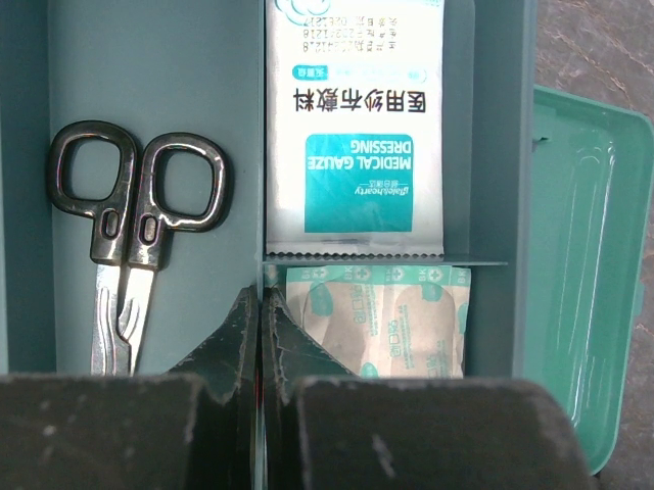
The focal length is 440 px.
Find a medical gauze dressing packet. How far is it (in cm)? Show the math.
Position in the image: (357, 133)
Opposite edges: (267, 128), (441, 128)
Apparent span = 441 - 267 = 174 px
True span: about 5.7 cm
Distance from the camera = focal length * true span / apparent span = 440 * 5.7 / 174 = 14.4 cm
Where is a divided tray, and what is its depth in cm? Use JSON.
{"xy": [151, 61], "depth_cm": 14.6}
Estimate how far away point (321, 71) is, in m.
0.138
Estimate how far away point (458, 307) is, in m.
0.142
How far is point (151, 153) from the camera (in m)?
0.144
